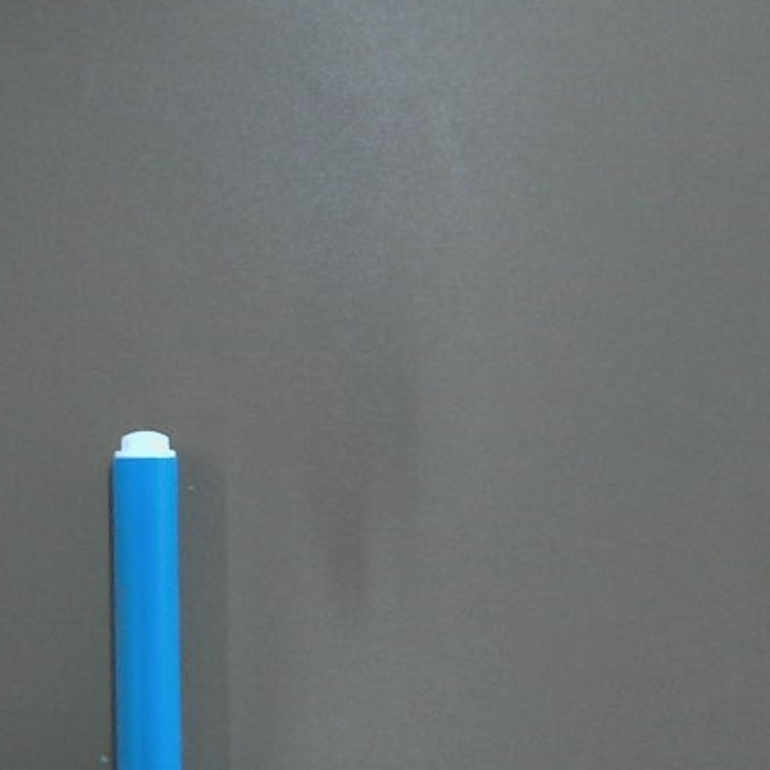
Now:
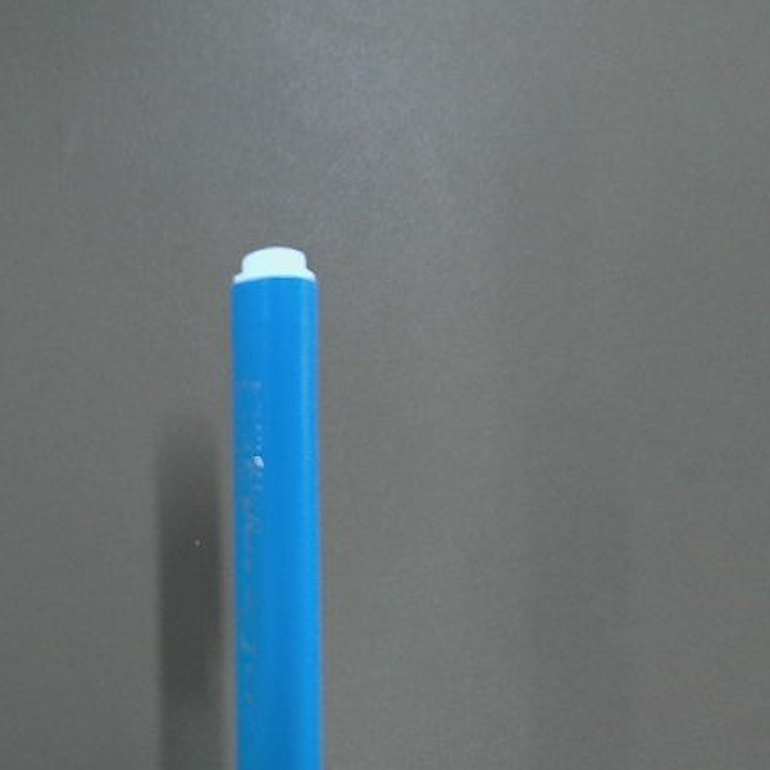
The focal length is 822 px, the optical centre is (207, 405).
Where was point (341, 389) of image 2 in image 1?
[340, 347]
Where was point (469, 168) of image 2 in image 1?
[482, 139]
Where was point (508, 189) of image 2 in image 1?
[519, 163]
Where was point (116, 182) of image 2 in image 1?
[133, 129]
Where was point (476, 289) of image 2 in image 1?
[481, 259]
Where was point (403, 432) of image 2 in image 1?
[399, 394]
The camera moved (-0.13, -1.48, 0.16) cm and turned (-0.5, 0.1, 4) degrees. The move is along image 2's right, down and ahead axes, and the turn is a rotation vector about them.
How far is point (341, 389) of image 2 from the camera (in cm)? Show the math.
In image 1: (340, 347)
Lens distortion: small
Corrected for the turn = (340, 347) rotated by (0.5, -0.1, -4) degrees = (334, 331)
Disparity in y = 331 - 389 = -58 px
Pixels from centre = 331 - 405 = -74 px
Depth = (focal length * move down - pixels from centre * move ahead) / disparity = (822 * (-1.48) - (-74) * 0.16) / (-58) = (-1216.56 - (-11.84)) / (-58) = -1204.72 / (-58) = 20.8 cm
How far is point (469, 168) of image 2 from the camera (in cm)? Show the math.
In image 1: (482, 139)
Lens distortion: small
Corrected for the turn = (482, 139) rotated by (0.5, -0.1, -4) degrees = (462, 113)
Disparity in y = 113 - 168 = -55 px
Pixels from centre = 113 - 405 = -292 px
Depth = (focal length * move down - pixels from centre * move ahead) / disparity = (822 * (-1.48) - (-292) * 0.16) / (-55) = (-1216.56 - (-46.72)) / (-55) = -1169.84 / (-55) = 21.3 cm
